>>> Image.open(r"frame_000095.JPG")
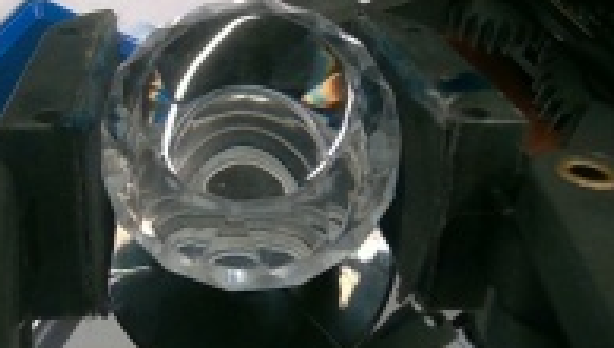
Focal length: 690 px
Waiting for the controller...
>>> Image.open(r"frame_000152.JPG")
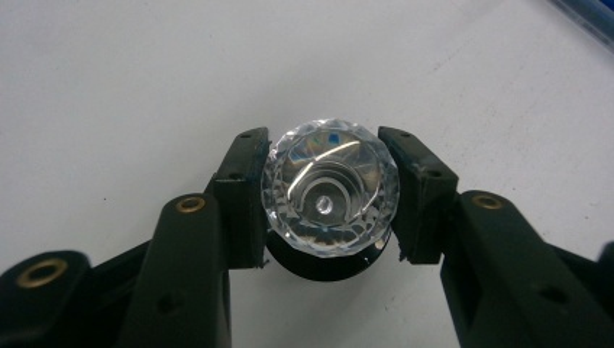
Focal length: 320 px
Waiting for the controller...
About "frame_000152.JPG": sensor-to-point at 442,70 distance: 16 centimetres
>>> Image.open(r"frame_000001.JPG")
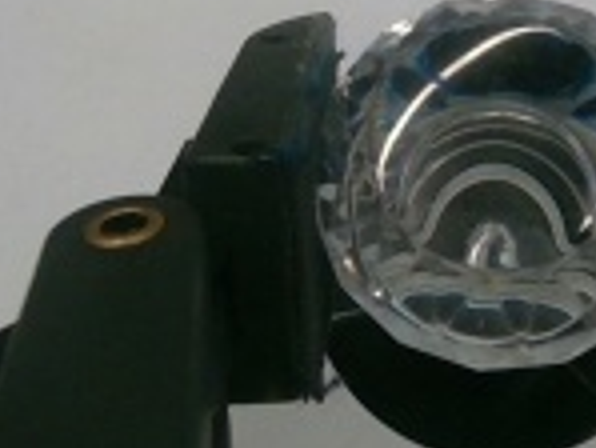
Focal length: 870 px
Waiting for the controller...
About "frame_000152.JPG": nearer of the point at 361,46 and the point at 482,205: the point at 482,205
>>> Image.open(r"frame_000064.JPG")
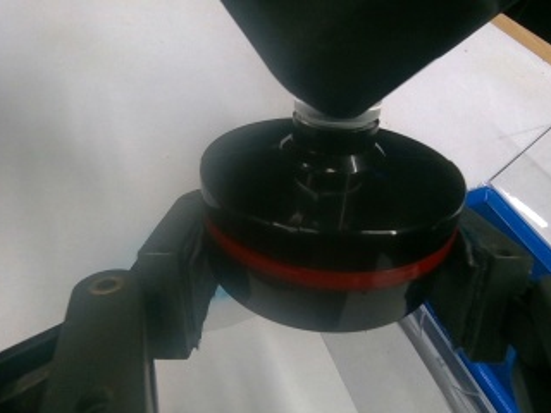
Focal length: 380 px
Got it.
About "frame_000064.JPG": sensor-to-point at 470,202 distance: 20 centimetres
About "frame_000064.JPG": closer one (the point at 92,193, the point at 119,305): the point at 119,305
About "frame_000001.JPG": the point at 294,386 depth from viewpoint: 9 centimetres
